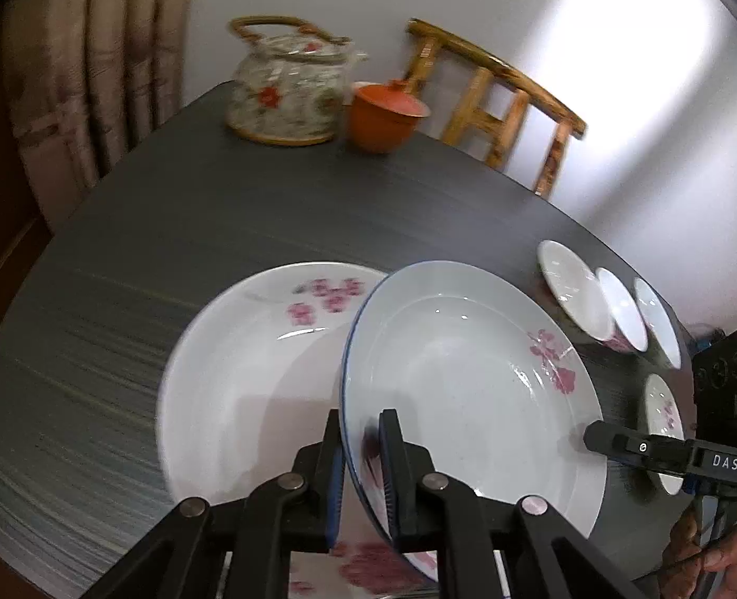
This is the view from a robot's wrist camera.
Operator: How far from the camera would you say the spot at [293, 527] is?
[A] 1 centimetre
[B] 6 centimetres
[C] 3 centimetres
[D] 12 centimetres
Robot: B
Operator: I need to know if the spot at [239, 466] is closer than 20 centimetres to the camera.
[A] Yes
[B] No
Robot: A
Operator: How do the spot at [228, 537] and the spot at [606, 382] compare, which is closer to the camera?
[A] the spot at [228, 537]
[B] the spot at [606, 382]
Robot: A
Operator: Based on this photo, what's the distance between the spot at [606, 382] and the spot at [548, 577]?
[A] 21 centimetres
[B] 36 centimetres
Robot: B
